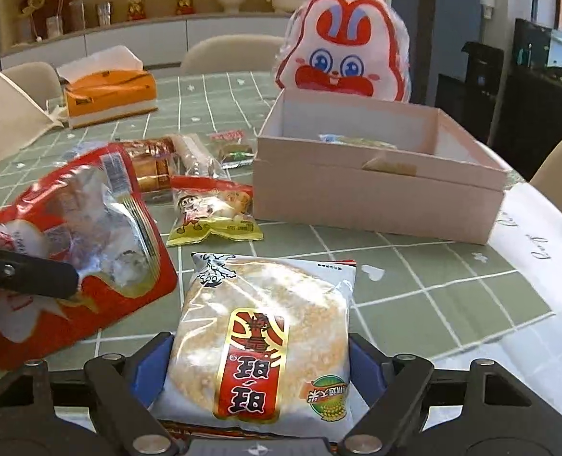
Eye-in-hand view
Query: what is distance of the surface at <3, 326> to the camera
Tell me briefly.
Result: The camera is 13.9 cm from the surface at <3, 326>.
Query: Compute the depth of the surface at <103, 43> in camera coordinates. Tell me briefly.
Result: 116.8 cm.
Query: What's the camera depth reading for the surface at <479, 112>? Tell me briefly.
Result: The depth is 203.3 cm.
